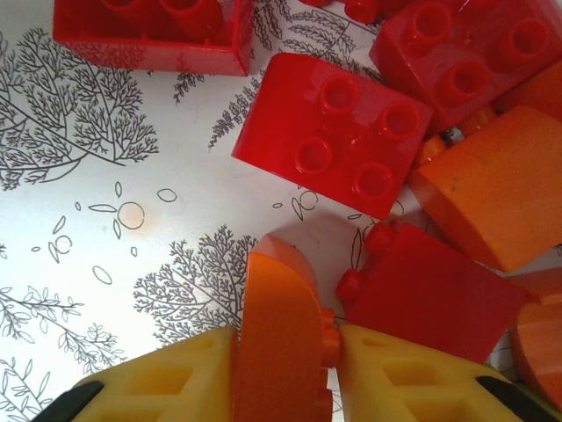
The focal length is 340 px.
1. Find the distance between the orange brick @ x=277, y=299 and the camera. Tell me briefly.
Roughly 7.8 cm.
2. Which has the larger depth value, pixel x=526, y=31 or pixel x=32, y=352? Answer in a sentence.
Pixel x=32, y=352 is further away.
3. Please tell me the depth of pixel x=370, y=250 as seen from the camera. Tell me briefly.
Roughly 9.8 cm from the viewpoint.
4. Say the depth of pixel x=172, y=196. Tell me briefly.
Somewhere near 11.0 cm.
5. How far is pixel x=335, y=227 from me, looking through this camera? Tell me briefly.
Estimated at 10.8 cm.
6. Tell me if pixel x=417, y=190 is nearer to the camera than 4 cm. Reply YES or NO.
NO
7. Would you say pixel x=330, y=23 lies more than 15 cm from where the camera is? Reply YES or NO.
NO
